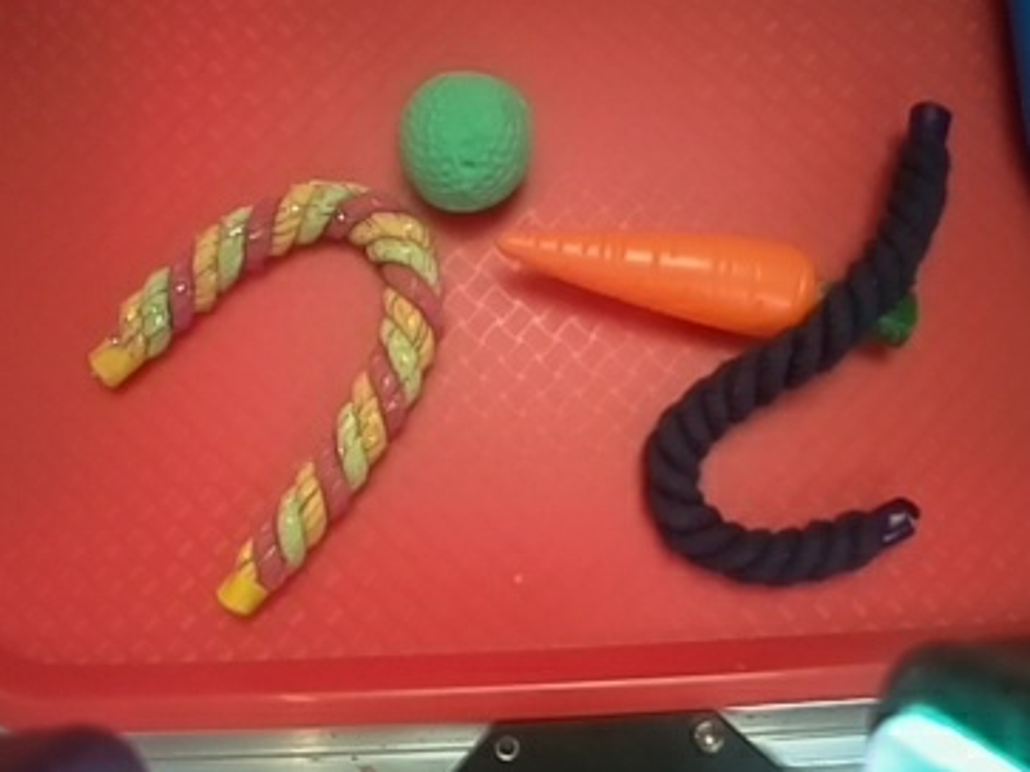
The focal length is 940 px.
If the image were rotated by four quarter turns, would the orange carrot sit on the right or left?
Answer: right
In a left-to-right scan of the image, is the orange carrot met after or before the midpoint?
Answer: after
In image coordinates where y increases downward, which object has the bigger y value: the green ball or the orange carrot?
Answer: the orange carrot
